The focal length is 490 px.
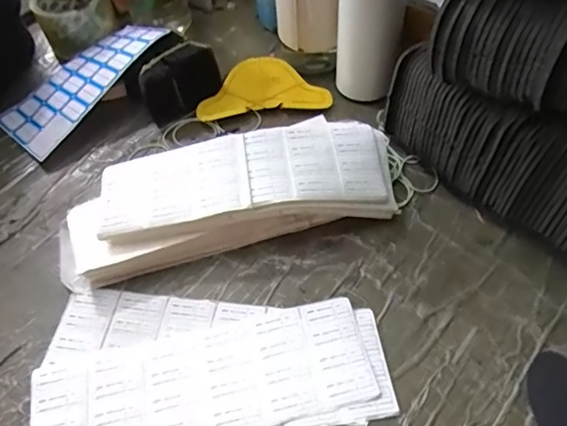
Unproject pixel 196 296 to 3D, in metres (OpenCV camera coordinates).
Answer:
(-0.074, 0.071, 0.416)

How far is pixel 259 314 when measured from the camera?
40.0 cm

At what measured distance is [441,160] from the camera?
0.45 metres

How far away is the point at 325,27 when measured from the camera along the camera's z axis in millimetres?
508

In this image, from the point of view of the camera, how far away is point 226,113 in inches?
20.87

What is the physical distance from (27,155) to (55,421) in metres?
0.29

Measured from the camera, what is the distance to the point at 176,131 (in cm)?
53.3

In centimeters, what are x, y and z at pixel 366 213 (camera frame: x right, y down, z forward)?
(7.4, 0.0, 43.7)

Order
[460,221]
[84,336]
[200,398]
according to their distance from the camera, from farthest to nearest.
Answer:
[460,221] > [84,336] > [200,398]

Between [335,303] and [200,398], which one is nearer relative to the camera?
[200,398]

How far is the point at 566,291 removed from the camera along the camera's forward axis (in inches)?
15.66

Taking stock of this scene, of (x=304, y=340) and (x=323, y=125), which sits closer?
(x=304, y=340)

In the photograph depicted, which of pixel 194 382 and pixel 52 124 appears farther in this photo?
pixel 52 124

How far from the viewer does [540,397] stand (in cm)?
33.2

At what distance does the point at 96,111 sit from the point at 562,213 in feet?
1.50

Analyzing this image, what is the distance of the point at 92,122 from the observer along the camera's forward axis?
52.5cm

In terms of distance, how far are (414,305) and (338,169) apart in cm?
13.1

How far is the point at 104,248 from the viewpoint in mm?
417

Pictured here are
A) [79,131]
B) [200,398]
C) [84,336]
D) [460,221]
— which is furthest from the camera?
[79,131]

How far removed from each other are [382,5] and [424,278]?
253 mm

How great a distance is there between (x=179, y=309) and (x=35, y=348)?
118 millimetres

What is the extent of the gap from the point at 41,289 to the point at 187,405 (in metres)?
0.17

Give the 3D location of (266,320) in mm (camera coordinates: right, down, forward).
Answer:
(-14, 87, 395)
